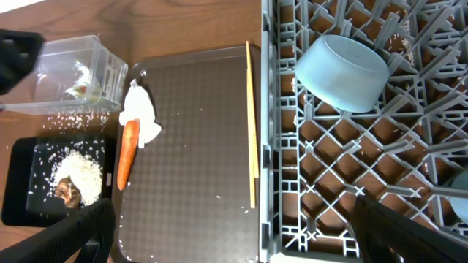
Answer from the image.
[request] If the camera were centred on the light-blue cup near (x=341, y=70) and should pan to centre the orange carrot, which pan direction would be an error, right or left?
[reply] right
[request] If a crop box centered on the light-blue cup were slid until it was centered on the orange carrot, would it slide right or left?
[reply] left
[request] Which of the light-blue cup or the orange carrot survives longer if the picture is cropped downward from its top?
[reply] the orange carrot
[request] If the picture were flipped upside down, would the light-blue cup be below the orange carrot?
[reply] yes
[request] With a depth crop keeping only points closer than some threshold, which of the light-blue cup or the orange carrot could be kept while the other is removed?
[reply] the light-blue cup
